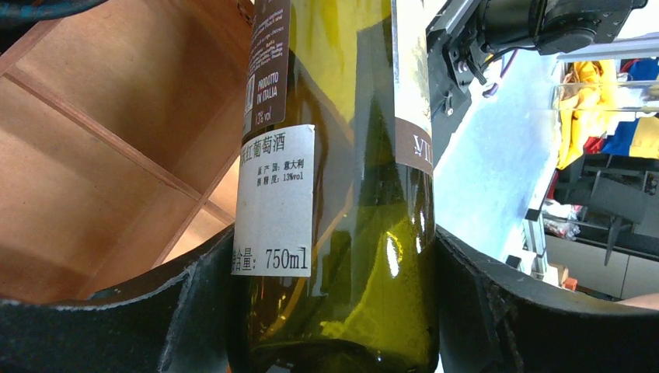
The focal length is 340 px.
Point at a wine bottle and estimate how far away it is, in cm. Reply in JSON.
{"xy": [335, 260], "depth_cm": 9.2}
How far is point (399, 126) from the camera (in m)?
0.106
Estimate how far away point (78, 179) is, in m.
0.161
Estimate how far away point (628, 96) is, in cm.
110.6
